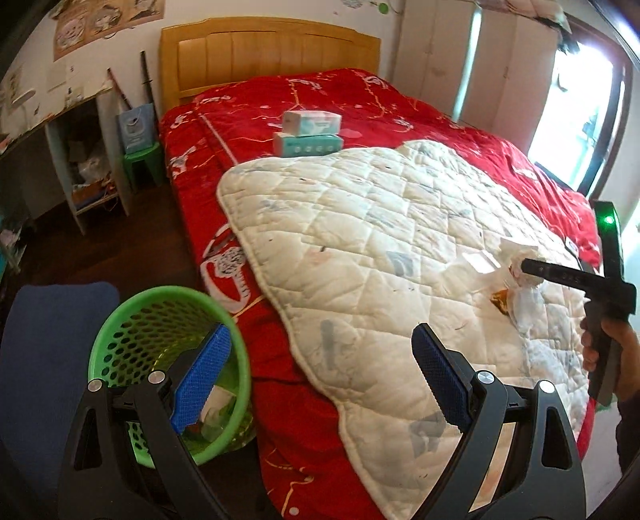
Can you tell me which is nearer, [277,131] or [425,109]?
[277,131]

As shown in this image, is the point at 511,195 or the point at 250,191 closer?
the point at 250,191

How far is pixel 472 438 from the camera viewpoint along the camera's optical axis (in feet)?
0.140

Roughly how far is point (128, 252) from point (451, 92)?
254.7 cm

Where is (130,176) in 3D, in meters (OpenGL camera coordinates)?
(-1.201, 0.516, -1.138)

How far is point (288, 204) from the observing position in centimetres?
36.3

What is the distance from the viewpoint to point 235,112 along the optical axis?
31.25 inches

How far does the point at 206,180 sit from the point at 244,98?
791mm

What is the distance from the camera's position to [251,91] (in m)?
1.075

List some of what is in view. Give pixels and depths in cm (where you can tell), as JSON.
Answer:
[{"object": "red duvet", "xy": [360, 103], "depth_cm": 125.6}, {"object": "green mesh basket", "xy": [167, 319]}, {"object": "blue chair", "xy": [51, 339]}, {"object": "wooden headboard", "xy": [264, 52], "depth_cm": 119.1}]

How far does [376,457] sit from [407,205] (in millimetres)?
389

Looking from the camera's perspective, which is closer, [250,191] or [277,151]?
[250,191]

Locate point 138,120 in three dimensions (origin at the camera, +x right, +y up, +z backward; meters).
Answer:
(-1.101, 0.828, -0.996)

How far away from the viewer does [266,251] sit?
300 millimetres

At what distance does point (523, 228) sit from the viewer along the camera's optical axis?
1.467 ft

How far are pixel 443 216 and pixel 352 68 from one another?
1.889 meters

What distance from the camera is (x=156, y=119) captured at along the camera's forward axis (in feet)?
3.798

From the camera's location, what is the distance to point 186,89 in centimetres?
109.3
